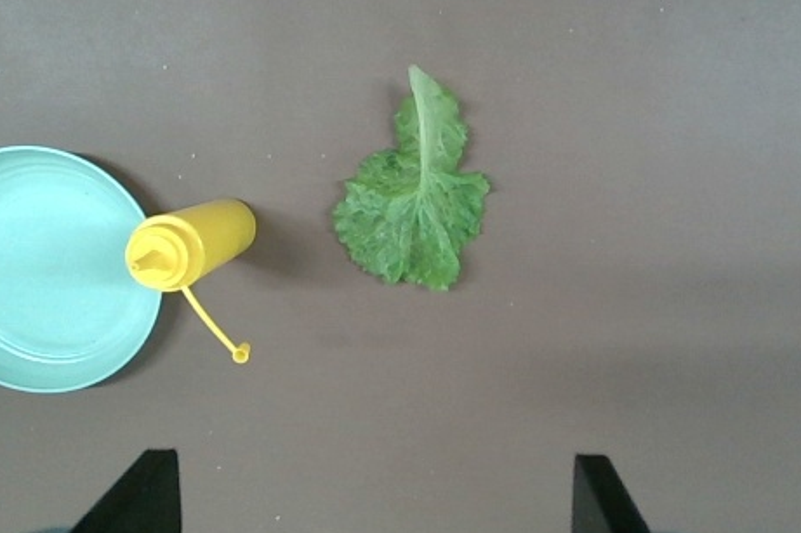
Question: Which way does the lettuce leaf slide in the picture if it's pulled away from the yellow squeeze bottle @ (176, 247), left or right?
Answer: Right.

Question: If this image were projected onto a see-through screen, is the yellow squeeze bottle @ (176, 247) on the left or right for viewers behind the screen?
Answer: Right.

